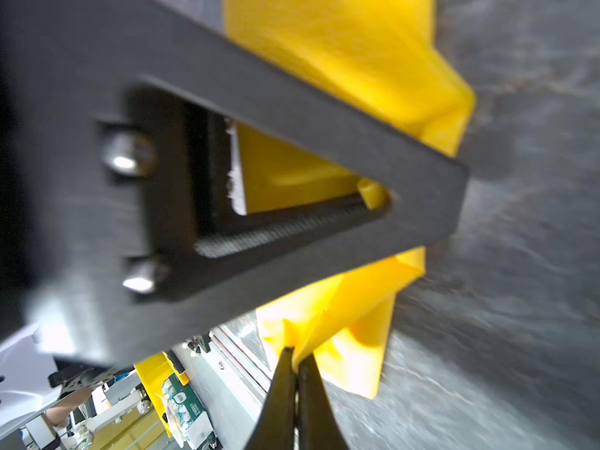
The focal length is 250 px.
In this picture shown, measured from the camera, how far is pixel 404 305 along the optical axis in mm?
92

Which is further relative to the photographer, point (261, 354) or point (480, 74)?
point (261, 354)

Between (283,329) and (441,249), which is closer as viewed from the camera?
(441,249)

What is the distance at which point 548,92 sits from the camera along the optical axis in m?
0.05

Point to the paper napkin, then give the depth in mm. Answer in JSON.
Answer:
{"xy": [356, 351], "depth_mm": 106}

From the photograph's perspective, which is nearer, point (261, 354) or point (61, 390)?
point (261, 354)

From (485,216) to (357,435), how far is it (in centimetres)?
14.7

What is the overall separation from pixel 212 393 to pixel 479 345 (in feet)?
1.63

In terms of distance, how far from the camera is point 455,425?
0.10m

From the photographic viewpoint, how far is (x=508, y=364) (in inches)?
2.92

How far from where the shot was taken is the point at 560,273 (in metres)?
0.06

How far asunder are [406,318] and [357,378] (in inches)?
1.59

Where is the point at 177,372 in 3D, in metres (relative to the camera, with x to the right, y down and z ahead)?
(-0.299, 0.336, 0.621)

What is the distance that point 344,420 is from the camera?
15.5 centimetres

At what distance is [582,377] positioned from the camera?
63 mm

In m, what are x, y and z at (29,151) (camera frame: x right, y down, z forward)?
(-0.039, -0.010, 0.036)

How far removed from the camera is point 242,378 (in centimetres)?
28.6

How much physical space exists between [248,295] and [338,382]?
0.10 meters
